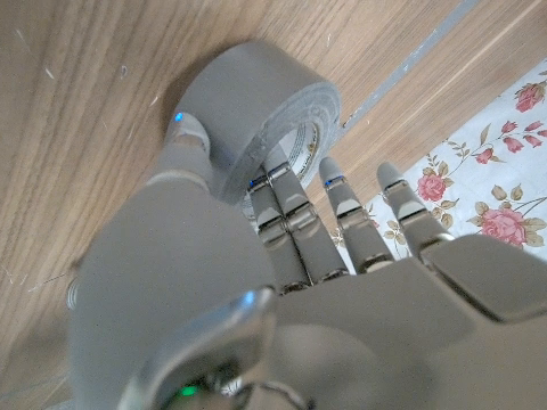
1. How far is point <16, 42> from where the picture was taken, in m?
0.136
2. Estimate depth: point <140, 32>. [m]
0.154
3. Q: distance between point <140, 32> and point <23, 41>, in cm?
5.4
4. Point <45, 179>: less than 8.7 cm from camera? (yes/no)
no
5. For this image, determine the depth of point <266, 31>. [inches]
7.1
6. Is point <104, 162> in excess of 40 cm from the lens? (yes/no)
no
